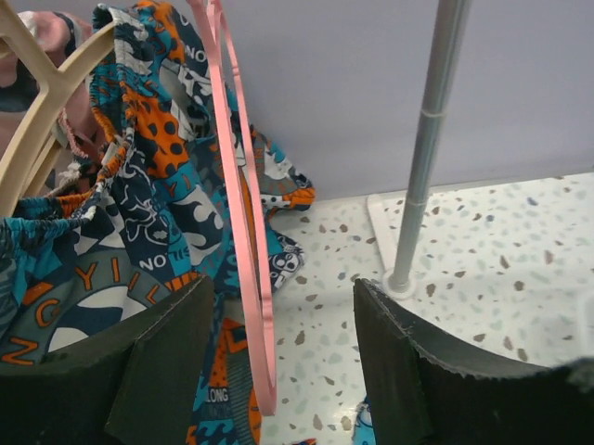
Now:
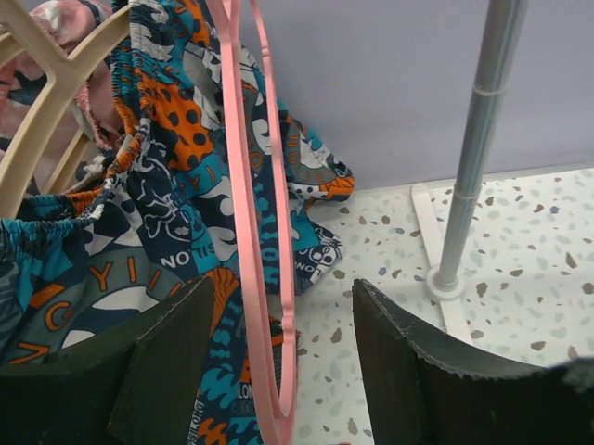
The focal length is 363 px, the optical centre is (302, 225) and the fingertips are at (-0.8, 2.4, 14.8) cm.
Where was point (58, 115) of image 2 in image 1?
[50, 123]
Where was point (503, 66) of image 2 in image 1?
[444, 93]
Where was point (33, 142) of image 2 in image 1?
[28, 147]
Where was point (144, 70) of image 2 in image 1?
[127, 84]
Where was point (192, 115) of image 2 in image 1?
[170, 126]
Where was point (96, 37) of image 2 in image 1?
[84, 51]
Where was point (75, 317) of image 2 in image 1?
[62, 314]
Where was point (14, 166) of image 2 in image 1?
[11, 169]
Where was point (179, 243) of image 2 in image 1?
[157, 246]
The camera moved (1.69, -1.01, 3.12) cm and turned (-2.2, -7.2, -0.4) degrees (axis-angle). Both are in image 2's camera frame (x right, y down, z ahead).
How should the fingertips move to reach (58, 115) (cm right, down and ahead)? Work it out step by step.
Same point in image 1: (50, 123)
Lens distortion: small
With the camera's turn undone = (50, 123) rotated by (2.2, 7.2, 0.4) degrees = (111, 114)
Parallax in x = 111 - 58 = 53 px
Pixels from centre = 111 - 302 = -191 px
Depth = (focal length * move right - pixels from centre * move ahead) / parallax = (363 * 1.69 - (-191) * 3.12) / 53 = (613.47 - (-595.92)) / 53 = 1209.39 / 53 = 22.8 cm
Right of the camera ~ -15.6 cm
Down from the camera ~ -7.0 cm
Offset = (right, down, depth) - fingertips = (-15.6, -7.0, 22.8) - (-0.8, 2.4, 14.8) = (-14.8, -9.4, 8.0) cm
Would closing now pinch that exact spot? no
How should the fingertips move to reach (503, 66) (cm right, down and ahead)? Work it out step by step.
Same point in image 1: (444, 93)
Lens distortion: small
With the camera's turn undone = (444, 93) rotated by (2.2, 7.2, 0.4) degrees = (503, 70)
Parallax in y = 70 - 66 = 4 px, too small to triangulate
Depth by eye ~ 22.1 cm
Right of the camera ~ 12.4 cm
Down from the camera ~ -9.8 cm
Offset = (right, down, depth) - fingertips = (12.4, -9.8, 22.1) - (-0.8, 2.4, 14.8) = (13.2, -12.2, 7.3) cm
Would closing now pinch that exact spot? no
